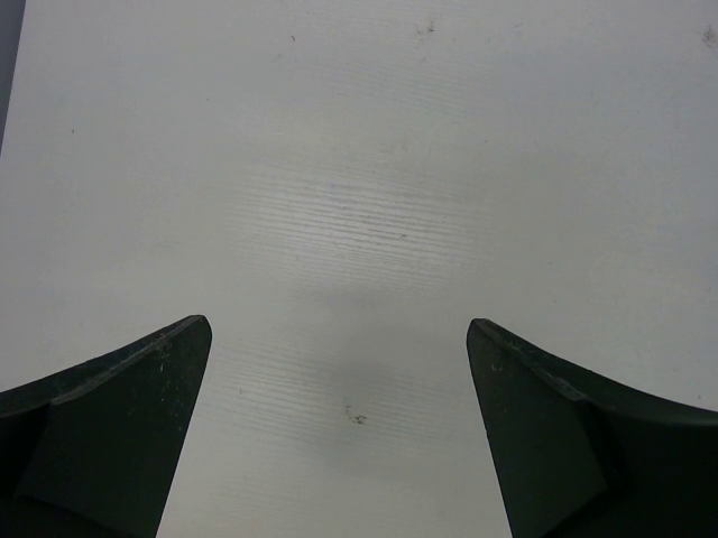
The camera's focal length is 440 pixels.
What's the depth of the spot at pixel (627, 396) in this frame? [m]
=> About 0.081 metres
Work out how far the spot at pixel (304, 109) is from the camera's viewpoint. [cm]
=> About 30.3 centimetres
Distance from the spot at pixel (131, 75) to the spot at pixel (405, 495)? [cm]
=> About 35.2 centimetres
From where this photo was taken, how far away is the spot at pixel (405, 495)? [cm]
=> About 30.1 centimetres
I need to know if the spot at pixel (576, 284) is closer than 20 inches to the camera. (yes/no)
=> Yes
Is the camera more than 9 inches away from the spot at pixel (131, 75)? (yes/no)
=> Yes
